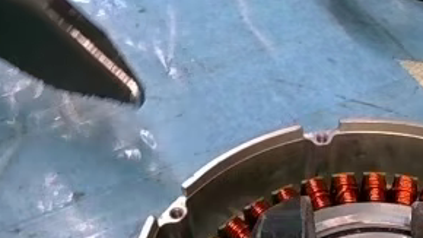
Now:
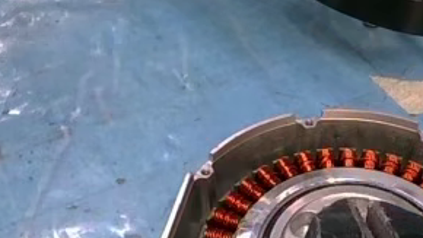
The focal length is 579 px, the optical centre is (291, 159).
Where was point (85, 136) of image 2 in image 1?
[41, 136]
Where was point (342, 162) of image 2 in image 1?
[366, 194]
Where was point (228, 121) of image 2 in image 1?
[222, 120]
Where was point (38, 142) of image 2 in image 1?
out of view
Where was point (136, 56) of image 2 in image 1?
[116, 34]
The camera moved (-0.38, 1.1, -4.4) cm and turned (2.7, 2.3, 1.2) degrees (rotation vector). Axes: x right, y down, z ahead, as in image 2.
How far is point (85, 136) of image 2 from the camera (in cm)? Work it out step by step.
In image 1: (41, 136)
Lens distortion: small
With the camera's turn undone = (41, 136) rotated by (-2.7, -2.3, -1.2) degrees = (13, 169)
Disparity in x = 13 − 85 = -72 px
Pixels from centre = 13 − 291 = -278 px
Depth = (focal length × move right − pixels from centre × move ahead) ÷ disparity = (579 × (-0.38) − (-278) × (-4.4)) ÷ (-72) = (-220.02 − 1223.2) ÷ (-72) = -1443.22 ÷ (-72) = 20.0 cm
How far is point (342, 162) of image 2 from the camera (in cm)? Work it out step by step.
In image 1: (366, 194)
Lens distortion: small
With the camera's turn undone = (366, 194) rotated by (-2.7, -2.3, -1.2) degrees = (344, 220)
Disparity in y = 220 − 162 = 58 px
Pixels from centre = 220 − 159 = 61 px
Depth = (focal length × move down − pixels from centre × move ahead) ÷ disparity = (579 × 1.1 − 61 × (-4.4)) ÷ 58 = (636.9 − (-268.4)) ÷ 58 = 905.3 ÷ 58 = 15.6 cm
